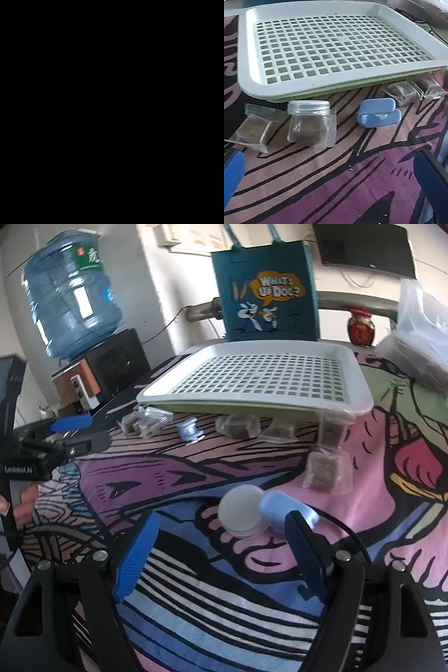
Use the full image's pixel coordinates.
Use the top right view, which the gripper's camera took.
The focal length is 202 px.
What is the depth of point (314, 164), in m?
0.17
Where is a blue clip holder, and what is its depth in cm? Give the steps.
Pixel: (379, 117)
Edges: (377, 98), (380, 127)
Apparent span = √((380 − 377)² + (127 − 98)²) = 29 px
True span ≈ 2.8 cm
Distance = focal length × true span / apparent span = 202 × 2.8 / 29 = 19.5 cm
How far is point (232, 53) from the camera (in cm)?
27.8
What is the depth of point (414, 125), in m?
0.21
